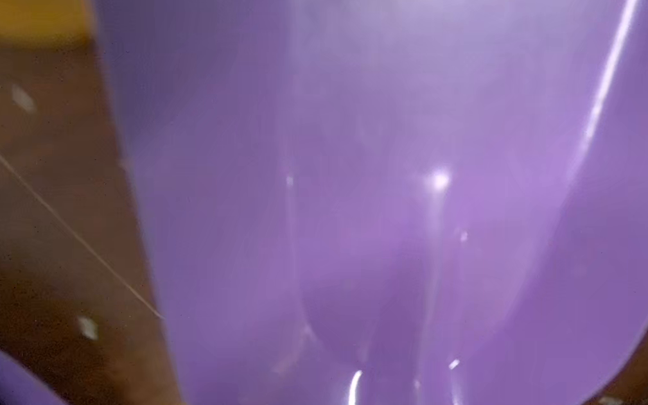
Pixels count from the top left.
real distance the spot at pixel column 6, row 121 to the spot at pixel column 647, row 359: 22.0 cm.
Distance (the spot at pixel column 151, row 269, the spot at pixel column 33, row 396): 4.4 cm.
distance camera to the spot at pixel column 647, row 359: 13.9 cm.
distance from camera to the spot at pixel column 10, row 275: 14.4 cm.
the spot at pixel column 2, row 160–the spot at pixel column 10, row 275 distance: 3.1 cm.
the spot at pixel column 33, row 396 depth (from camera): 13.0 cm.
